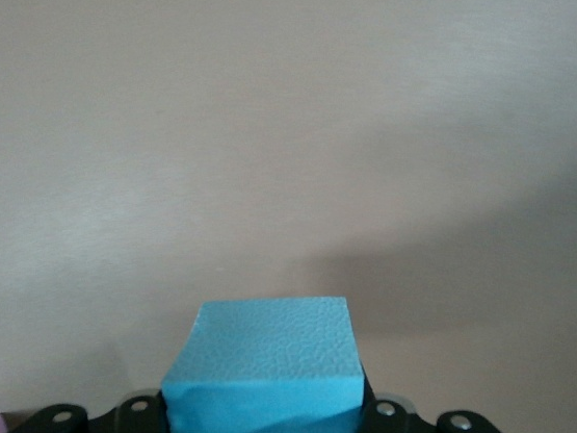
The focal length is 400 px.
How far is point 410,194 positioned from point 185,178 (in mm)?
136

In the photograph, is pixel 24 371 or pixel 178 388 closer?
pixel 178 388

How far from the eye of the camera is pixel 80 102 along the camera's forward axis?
0.807 ft

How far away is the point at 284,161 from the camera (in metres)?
0.242

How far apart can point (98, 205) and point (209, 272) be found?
0.080m

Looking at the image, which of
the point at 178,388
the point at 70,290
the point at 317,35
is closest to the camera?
the point at 178,388

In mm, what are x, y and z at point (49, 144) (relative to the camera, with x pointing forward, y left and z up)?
(250, 146, 44)

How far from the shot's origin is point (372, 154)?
239 mm

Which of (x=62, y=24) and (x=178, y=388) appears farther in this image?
(x=62, y=24)

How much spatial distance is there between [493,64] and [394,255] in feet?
0.406

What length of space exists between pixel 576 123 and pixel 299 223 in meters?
0.171

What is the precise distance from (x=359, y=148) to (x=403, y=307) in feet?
0.333

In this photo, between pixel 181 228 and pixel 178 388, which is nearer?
pixel 178 388

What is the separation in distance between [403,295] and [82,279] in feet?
0.667

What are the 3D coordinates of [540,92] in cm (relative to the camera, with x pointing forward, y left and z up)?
(22.9, -14.5, 7.2)

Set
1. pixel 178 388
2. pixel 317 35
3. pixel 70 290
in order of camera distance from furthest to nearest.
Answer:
pixel 70 290 > pixel 317 35 > pixel 178 388

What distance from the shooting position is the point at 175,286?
0.255 meters

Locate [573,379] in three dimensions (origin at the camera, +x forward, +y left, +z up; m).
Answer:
(0.245, -0.181, -0.103)

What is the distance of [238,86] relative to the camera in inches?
9.43

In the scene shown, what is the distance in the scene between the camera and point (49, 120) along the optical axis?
248 millimetres

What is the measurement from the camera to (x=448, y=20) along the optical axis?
22.8 cm

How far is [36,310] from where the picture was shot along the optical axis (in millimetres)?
262

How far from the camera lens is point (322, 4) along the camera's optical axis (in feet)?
0.761
